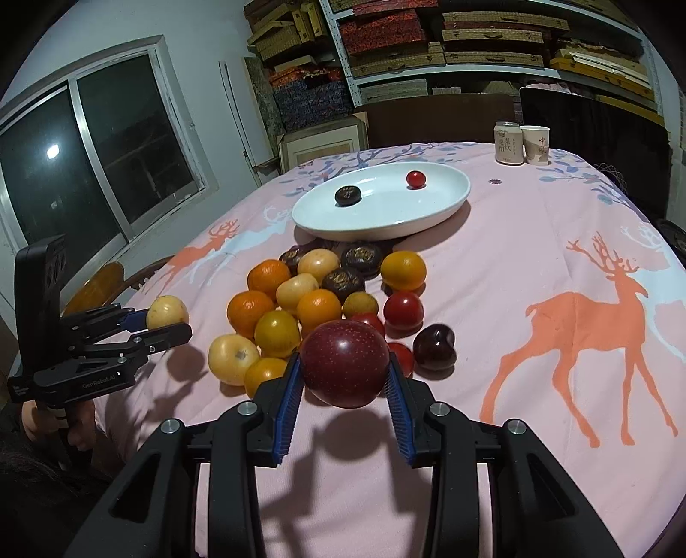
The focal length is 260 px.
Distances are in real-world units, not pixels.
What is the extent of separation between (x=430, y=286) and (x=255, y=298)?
0.512 feet

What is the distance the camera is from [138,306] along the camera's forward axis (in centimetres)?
34.1

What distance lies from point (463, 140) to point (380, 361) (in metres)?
1.444

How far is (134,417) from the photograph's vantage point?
171 mm

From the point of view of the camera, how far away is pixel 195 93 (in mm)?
1018

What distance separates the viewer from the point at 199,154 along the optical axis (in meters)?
1.217

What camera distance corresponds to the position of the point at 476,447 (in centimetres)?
6.0

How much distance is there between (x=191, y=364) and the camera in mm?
223

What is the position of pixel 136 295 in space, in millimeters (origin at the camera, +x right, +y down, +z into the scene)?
(-388, 4, 380)

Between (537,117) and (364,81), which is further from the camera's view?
(364,81)

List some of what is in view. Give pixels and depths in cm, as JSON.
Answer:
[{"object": "dark red plum", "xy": [345, 363], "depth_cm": 9.8}]

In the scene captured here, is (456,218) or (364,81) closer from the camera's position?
(456,218)

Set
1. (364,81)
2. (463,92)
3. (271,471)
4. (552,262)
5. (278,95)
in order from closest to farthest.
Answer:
1. (271,471)
2. (552,262)
3. (463,92)
4. (364,81)
5. (278,95)

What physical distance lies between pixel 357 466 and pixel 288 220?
1.304 ft

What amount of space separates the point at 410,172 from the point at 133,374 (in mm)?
431

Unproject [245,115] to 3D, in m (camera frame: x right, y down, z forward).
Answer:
(-0.649, -1.149, 1.343)

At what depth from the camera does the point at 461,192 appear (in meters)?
0.308

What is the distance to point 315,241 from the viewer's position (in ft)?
1.137
